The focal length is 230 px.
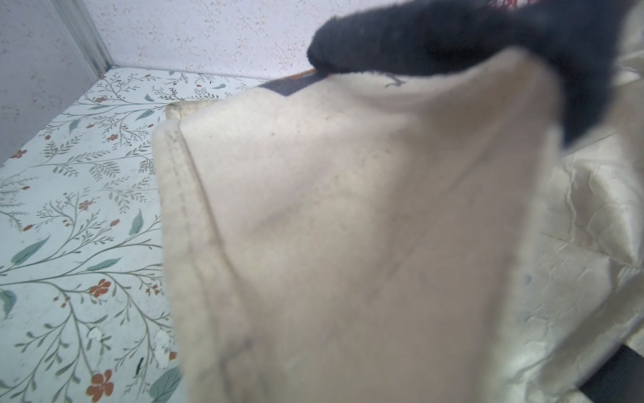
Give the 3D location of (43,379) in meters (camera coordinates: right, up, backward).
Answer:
(-0.196, -0.126, -0.167)

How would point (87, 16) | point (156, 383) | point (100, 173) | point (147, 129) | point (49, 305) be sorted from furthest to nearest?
1. point (87, 16)
2. point (147, 129)
3. point (100, 173)
4. point (49, 305)
5. point (156, 383)

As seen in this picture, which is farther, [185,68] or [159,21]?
[185,68]

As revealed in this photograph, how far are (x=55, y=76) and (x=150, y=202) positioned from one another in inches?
13.93

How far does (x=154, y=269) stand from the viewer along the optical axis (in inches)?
8.66

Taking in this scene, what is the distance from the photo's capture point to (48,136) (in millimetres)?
316

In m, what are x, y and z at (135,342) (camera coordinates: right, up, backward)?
(-0.139, -0.109, -0.184)

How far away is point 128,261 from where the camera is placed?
22.2 cm

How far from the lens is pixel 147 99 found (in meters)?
0.38

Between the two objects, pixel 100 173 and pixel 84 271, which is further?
pixel 100 173

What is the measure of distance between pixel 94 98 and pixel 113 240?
0.940 ft

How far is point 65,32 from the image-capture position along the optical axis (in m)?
0.40

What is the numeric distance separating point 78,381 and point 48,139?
1.034 feet

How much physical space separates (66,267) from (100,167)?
129 mm

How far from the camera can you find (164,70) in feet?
1.57

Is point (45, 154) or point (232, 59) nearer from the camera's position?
point (45, 154)

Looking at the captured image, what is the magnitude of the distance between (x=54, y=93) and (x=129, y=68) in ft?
0.41

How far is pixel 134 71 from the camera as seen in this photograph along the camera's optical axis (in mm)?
430

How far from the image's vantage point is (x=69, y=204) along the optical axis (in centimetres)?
25.5

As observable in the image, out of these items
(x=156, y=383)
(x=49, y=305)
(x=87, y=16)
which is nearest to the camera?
(x=156, y=383)

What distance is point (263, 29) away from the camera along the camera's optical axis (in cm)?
42.7

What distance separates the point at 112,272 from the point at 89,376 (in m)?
0.08

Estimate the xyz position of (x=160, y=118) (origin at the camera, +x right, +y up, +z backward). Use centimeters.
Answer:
(-23.1, 12.1, -35.8)
